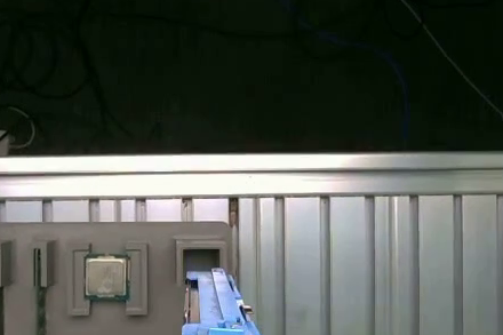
1. More than 8 cm wide: is that true of the processor chip @ 105,271? Answer in JSON.
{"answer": false}
2. Depth to the processor chip @ 105,271, please. [cm] Answer in JSON.
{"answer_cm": 36.8}
